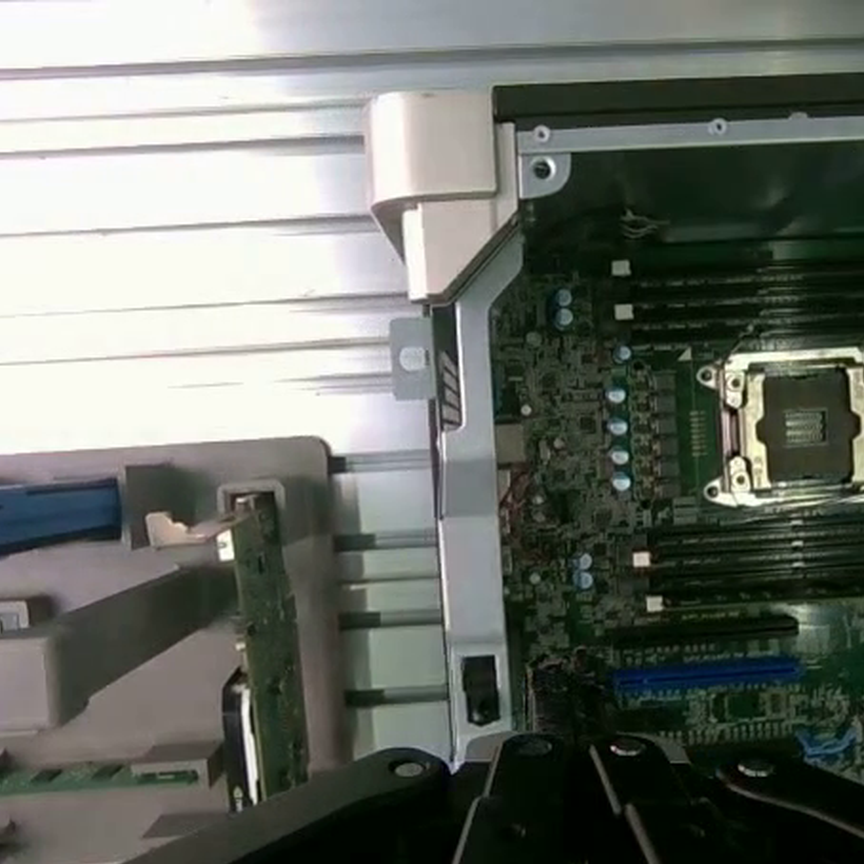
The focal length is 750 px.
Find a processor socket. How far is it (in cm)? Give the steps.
Position in the image: (805, 413)
Edge pixels: (800, 351), (808, 503)
Apparent size = √((808 − 800)² + (503 − 351)²) = 152 px
Actual size ≈ 7.3 cm
Depth = focal length × actual size ÷ apparent size = 750 × 7.3 ÷ 152 = 36.0 cm
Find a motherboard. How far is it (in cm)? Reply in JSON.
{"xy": [792, 474], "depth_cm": 35.9}
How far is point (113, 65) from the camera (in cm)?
36.5
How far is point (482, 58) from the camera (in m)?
0.367
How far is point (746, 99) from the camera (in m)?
0.208
